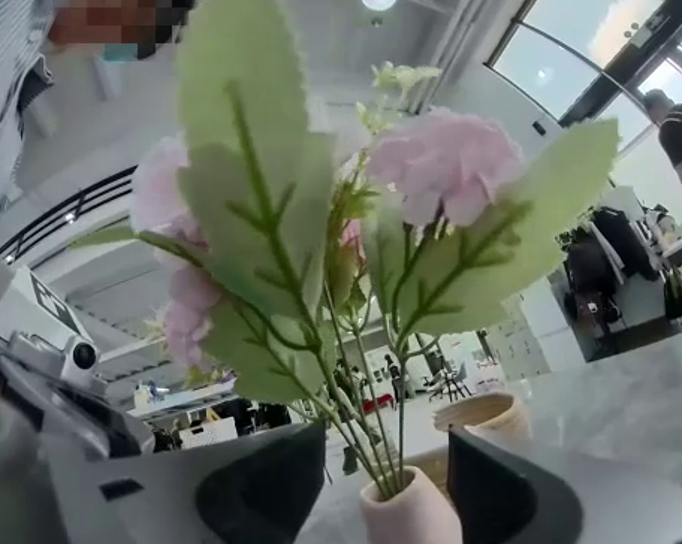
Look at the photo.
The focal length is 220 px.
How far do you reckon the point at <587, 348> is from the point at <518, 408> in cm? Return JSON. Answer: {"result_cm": 303.0}
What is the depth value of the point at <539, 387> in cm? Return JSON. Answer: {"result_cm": 34.0}
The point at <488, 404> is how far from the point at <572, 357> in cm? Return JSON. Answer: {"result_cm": 287.8}
